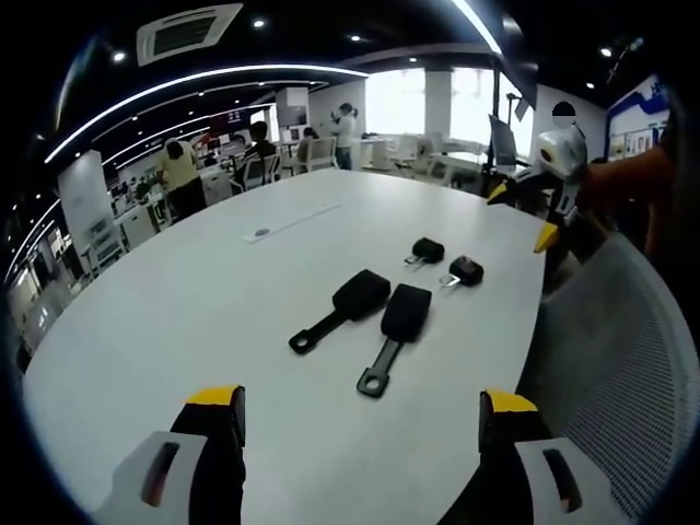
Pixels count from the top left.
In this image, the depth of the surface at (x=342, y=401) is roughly 21 cm.
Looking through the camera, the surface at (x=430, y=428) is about 18 cm away.
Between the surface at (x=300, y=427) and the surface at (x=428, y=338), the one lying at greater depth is the surface at (x=428, y=338).
